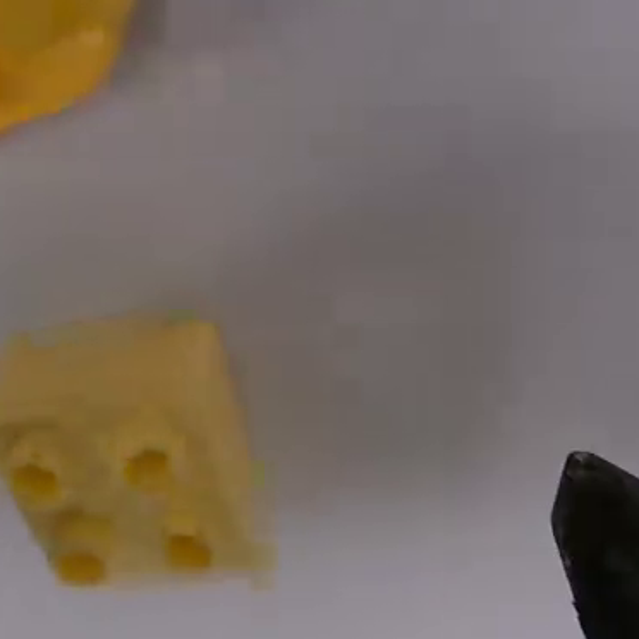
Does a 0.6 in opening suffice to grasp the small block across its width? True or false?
False
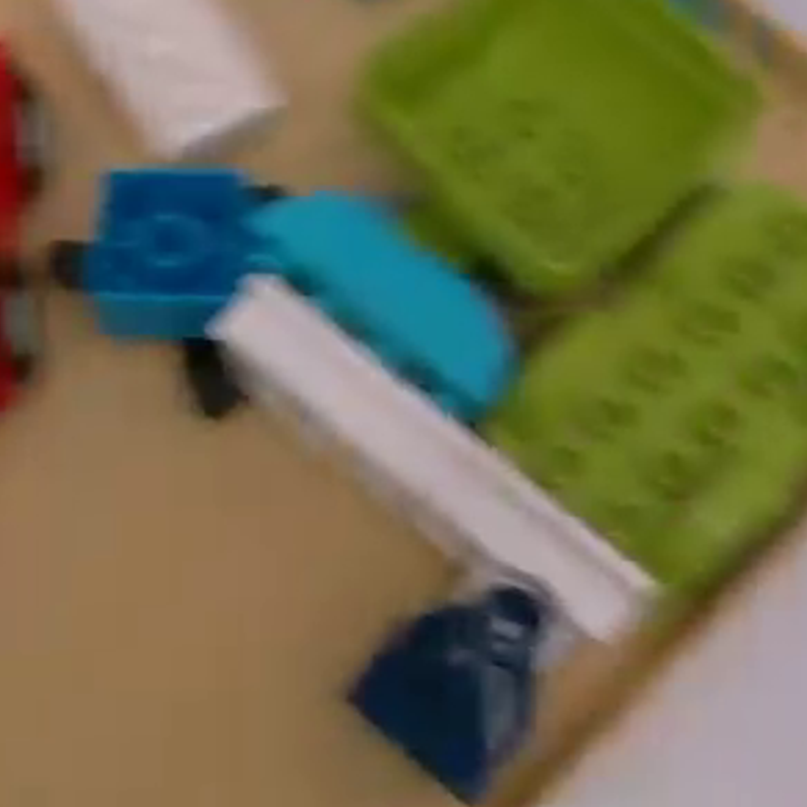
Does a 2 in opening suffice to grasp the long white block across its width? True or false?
True
